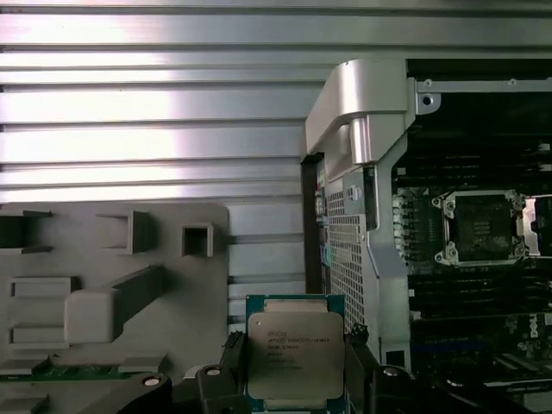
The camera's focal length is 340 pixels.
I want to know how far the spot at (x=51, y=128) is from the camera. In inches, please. ~13.3 in
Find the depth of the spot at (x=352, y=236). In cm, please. ~22.2 cm
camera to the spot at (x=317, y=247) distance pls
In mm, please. ~330 mm
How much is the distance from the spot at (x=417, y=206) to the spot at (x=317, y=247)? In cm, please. ~10.8 cm
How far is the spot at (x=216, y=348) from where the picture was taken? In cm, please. ~33.4 cm
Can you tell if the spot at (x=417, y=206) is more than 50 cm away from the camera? no
